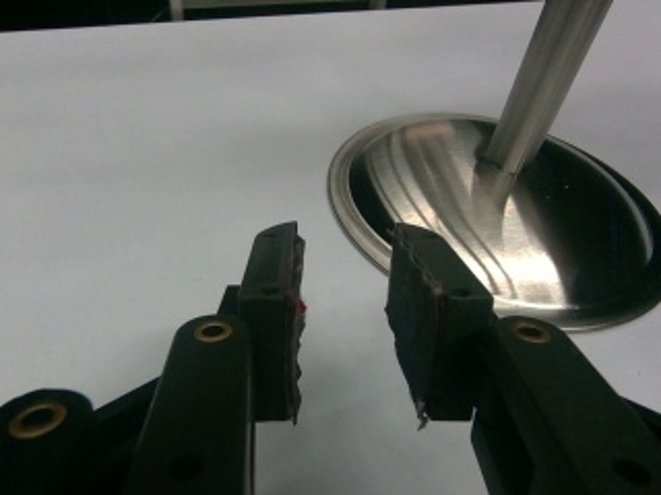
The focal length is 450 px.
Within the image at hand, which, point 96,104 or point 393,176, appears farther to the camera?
point 96,104

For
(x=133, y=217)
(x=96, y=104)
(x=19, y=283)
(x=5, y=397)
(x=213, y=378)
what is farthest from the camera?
(x=96, y=104)

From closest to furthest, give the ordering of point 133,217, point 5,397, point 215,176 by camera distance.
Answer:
point 5,397 → point 133,217 → point 215,176

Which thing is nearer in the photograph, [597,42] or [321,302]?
[321,302]

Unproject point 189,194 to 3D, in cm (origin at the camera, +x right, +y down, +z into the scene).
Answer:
(-6.1, -2.3, 19.1)

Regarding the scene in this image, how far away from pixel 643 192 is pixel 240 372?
0.235 metres

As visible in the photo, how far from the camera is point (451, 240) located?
0.182m

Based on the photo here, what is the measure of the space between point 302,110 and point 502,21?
0.253 m

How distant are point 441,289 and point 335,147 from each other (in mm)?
166

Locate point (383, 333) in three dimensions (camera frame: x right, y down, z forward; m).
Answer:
(0.017, 0.028, 0.149)

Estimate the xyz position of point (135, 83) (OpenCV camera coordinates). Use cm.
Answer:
(-11.6, -9.8, 25.9)

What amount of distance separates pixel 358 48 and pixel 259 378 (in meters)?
0.301

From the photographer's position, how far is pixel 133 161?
0.205 meters

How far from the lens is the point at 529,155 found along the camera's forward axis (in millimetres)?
185

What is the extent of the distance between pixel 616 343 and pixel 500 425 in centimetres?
11.7

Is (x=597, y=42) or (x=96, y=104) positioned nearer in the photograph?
(x=96, y=104)

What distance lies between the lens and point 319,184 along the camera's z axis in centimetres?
20.5

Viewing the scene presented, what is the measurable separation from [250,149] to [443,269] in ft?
0.523

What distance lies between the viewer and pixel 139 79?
0.263m

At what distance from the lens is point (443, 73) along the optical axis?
30.6cm

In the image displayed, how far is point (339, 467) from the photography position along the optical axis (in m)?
0.117

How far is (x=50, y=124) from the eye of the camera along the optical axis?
0.220m

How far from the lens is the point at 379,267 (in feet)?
0.559
